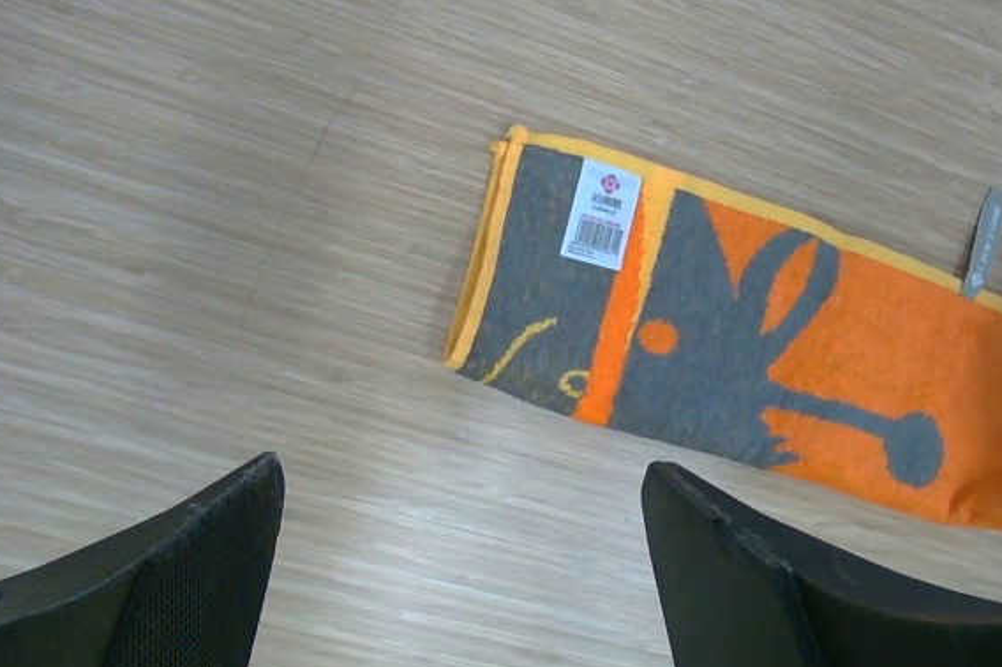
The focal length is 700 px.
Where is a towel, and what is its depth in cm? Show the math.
Pixel: (646, 300)
Edge pixels: (737, 459), (806, 216)
Size in the image = sqrt((806 - 737)**2 + (459 - 216)**2) = 253 px
Physical size ~ 12.8 cm
Depth = focal length * physical size / size in the image = 700 * 12.8 / 253 = 35.4 cm
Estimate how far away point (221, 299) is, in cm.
31.5
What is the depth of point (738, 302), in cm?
34.7
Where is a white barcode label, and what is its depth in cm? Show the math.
Pixel: (607, 194)
Edge pixels: (589, 262), (614, 168)
Size in the image = sqrt((614 - 589)**2 + (262 - 168)**2) = 97 px
Physical size ~ 4.7 cm
Depth = focal length * physical size / size in the image = 700 * 4.7 / 97 = 33.9 cm
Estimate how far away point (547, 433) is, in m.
0.342
